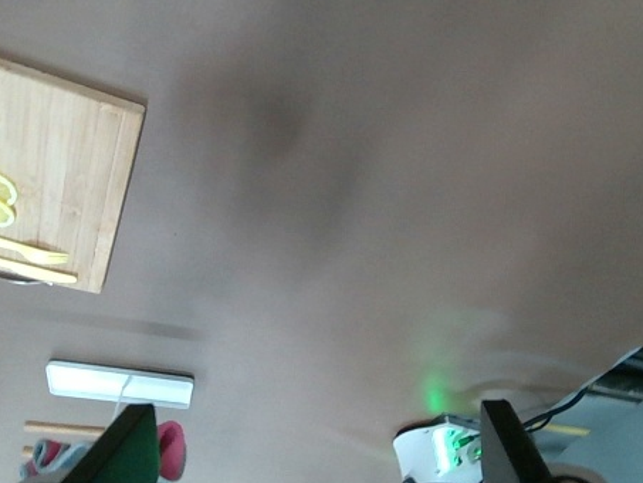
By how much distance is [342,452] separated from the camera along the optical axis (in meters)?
1.26

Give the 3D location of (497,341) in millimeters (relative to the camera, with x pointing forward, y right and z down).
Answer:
(906, 293, 166)

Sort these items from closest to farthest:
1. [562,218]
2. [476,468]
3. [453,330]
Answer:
[562,218]
[453,330]
[476,468]

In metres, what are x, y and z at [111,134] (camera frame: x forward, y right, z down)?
(0.588, -0.221, -0.114)

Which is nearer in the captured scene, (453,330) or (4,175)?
(4,175)

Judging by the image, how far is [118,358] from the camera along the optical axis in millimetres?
956

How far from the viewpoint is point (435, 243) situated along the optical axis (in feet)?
2.39

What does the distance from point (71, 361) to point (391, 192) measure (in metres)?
0.64

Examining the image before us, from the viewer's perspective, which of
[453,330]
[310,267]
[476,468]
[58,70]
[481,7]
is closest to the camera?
[481,7]

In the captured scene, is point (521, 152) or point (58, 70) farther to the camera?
point (521, 152)

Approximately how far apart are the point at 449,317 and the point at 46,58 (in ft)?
2.10

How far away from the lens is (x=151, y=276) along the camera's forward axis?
78.8 cm

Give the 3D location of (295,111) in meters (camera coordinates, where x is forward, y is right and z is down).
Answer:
(0.575, -0.026, -0.137)

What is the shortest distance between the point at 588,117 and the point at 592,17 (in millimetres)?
118

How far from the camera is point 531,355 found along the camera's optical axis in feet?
3.09

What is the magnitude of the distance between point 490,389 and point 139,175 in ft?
2.46

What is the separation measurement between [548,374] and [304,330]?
0.46 metres

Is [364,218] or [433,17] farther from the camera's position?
[364,218]

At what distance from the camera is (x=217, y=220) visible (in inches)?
27.60

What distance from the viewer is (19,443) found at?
1220 mm

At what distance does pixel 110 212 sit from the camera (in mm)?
678

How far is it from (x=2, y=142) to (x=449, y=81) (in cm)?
47.6

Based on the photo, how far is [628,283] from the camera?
786 millimetres
